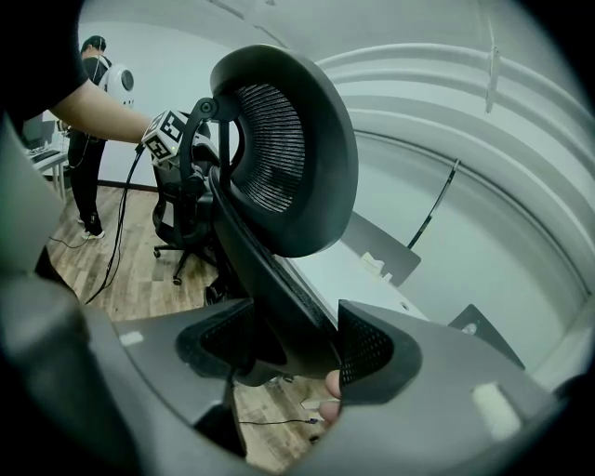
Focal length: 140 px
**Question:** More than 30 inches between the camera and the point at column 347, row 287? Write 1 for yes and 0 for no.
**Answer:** 0

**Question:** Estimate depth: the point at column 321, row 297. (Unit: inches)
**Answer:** The distance between the camera and the point at column 321, row 297 comes out to 18.2 inches.

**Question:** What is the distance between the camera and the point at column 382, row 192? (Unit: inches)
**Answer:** The distance between the camera and the point at column 382, row 192 comes out to 43.0 inches.

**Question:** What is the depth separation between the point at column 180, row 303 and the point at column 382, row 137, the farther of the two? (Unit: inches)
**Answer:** From the viewpoint, the point at column 382, row 137 is farther than the point at column 180, row 303 by approximately 11.0 inches.

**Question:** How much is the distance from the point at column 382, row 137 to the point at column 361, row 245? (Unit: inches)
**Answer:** The distance from the point at column 382, row 137 to the point at column 361, row 245 is 42.4 inches.

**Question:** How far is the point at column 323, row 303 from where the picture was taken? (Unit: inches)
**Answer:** The camera sees the point at column 323, row 303 at a depth of 17.6 inches.

